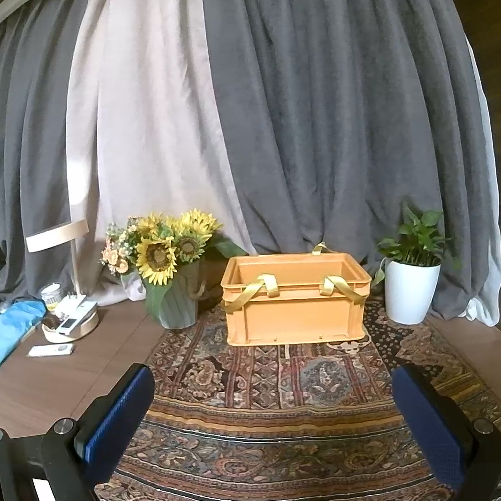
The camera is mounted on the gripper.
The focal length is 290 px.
width of the orange plastic crate near (x=298, y=315)	283 millimeters
nearer to lens (the patterned rug near (x=272, y=448) / the white potted plant near (x=415, y=253))	the patterned rug
est. distance the white potted plant near (x=415, y=253) to the patterned rug near (x=272, y=448)	533 millimeters
estimated depth of the orange plastic crate near (x=298, y=315)	574 millimeters
the lamp near (x=69, y=232) range from camera	554 millimeters
